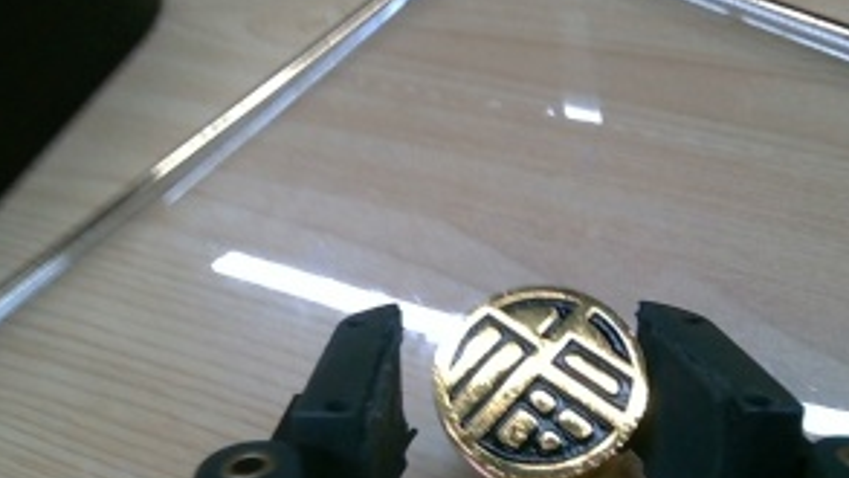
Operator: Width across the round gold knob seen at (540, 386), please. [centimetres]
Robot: The width of the round gold knob seen at (540, 386) is 2.8 centimetres.
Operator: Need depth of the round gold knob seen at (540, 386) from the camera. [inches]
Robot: The depth of the round gold knob seen at (540, 386) is 3.3 inches.
